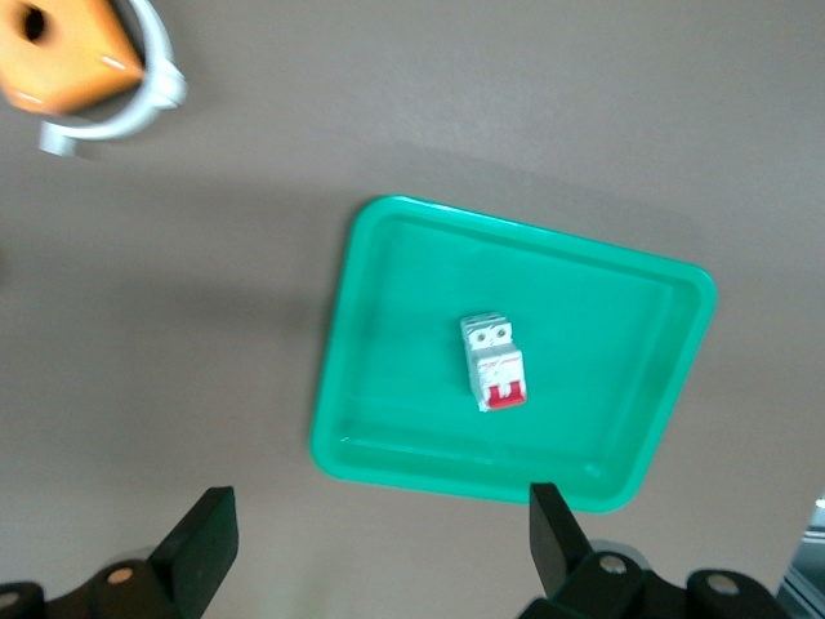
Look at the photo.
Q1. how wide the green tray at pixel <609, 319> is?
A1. 0.329 m

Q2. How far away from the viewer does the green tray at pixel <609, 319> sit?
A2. 0.472 m

